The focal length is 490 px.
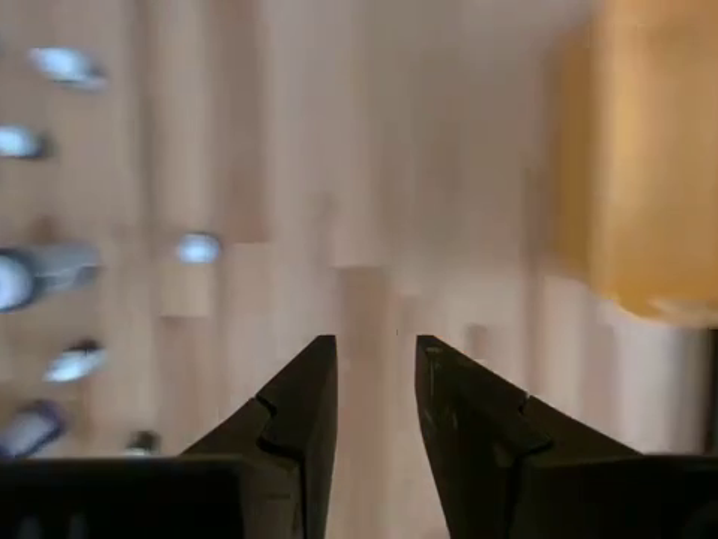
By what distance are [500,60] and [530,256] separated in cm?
13.7

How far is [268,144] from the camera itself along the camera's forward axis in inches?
12.75

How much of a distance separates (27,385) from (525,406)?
0.365m

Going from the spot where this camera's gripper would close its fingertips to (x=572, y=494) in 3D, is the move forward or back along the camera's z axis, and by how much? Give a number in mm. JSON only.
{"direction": "back", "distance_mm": 61}

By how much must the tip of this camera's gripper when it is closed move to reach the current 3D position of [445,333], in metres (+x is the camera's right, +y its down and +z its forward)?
(0.057, 0.027, 0.243)

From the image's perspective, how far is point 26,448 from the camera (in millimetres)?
294

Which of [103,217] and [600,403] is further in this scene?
[600,403]

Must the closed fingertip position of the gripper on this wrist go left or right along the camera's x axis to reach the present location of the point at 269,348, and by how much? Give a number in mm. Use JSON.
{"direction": "left", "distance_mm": 68}

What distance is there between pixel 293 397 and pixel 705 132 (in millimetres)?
388

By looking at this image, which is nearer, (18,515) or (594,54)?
(18,515)

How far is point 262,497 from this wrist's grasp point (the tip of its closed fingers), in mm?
70

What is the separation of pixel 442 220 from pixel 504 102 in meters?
0.091

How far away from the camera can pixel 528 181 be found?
1.137 ft

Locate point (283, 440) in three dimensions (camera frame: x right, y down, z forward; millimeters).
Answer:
(-10, 22, 61)

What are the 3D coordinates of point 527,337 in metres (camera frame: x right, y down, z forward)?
(0.122, 0.050, 0.360)

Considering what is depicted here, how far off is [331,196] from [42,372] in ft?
0.775

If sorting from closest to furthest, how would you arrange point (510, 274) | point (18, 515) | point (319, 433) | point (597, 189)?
point (18, 515) < point (319, 433) < point (597, 189) < point (510, 274)

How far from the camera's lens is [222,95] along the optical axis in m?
0.317

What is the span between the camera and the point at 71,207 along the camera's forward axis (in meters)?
0.314

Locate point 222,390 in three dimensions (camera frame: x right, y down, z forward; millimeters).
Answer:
(-98, 86, 340)

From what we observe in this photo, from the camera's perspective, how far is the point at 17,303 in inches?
9.31

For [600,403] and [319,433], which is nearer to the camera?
[319,433]

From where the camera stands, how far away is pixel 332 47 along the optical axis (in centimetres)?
32.1

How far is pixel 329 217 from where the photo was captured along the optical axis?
0.334 m

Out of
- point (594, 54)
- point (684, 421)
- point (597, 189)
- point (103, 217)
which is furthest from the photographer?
point (684, 421)

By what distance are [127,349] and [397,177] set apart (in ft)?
0.731

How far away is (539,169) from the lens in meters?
0.346
